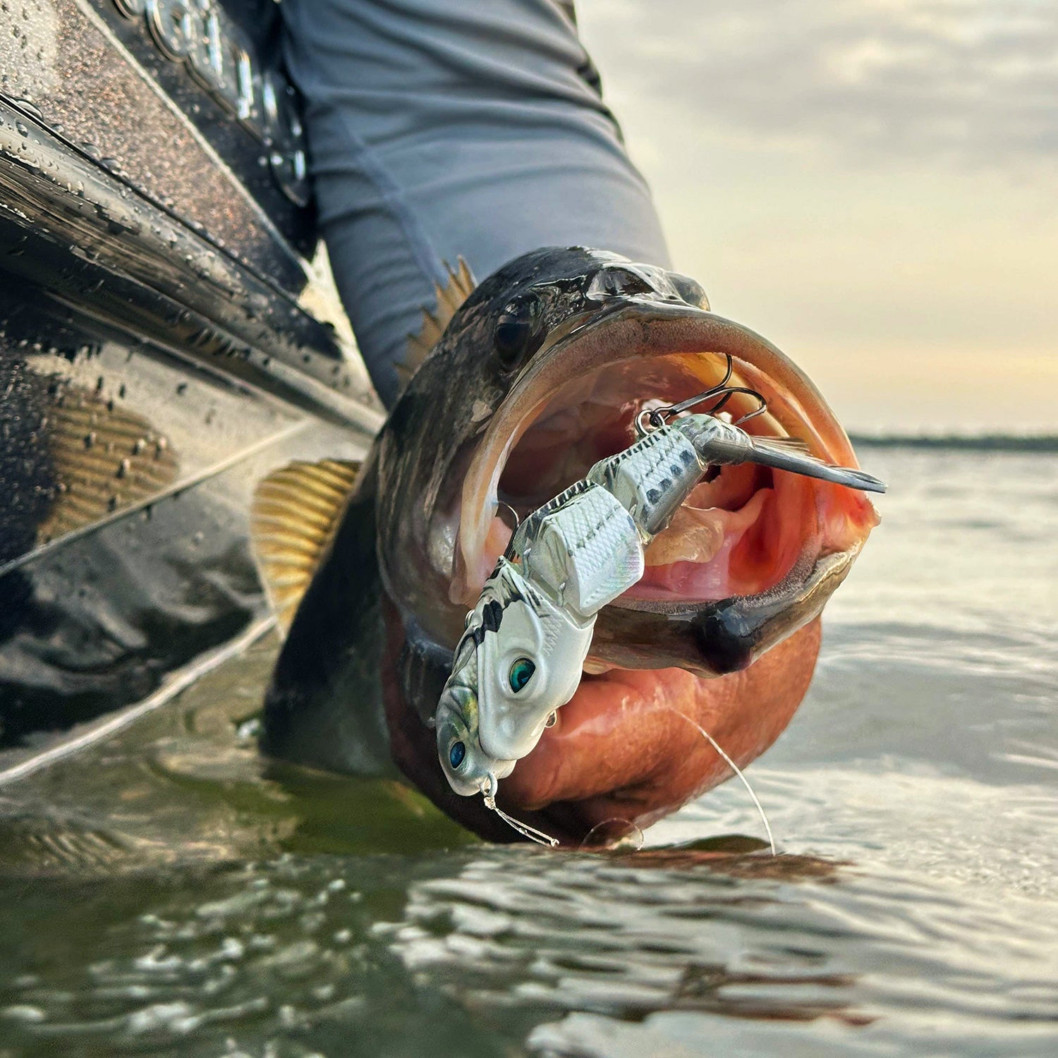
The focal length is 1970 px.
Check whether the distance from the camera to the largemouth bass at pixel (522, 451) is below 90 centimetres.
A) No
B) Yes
B
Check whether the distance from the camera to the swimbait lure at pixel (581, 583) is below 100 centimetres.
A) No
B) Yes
B
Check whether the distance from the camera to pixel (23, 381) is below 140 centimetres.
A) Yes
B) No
A
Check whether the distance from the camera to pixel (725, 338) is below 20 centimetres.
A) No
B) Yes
A
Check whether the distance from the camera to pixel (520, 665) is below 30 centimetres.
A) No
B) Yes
A
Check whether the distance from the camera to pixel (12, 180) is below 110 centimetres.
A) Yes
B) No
A
